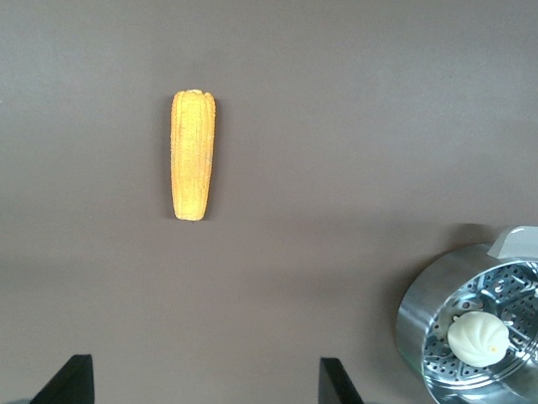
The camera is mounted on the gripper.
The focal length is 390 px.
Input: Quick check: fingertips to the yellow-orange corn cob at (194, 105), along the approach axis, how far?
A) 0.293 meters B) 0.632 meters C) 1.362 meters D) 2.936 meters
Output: A) 0.293 meters
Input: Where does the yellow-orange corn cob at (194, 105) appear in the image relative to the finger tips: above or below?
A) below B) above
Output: B) above
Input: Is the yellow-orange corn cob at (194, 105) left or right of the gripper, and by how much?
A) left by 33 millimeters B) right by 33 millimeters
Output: A) left by 33 millimeters
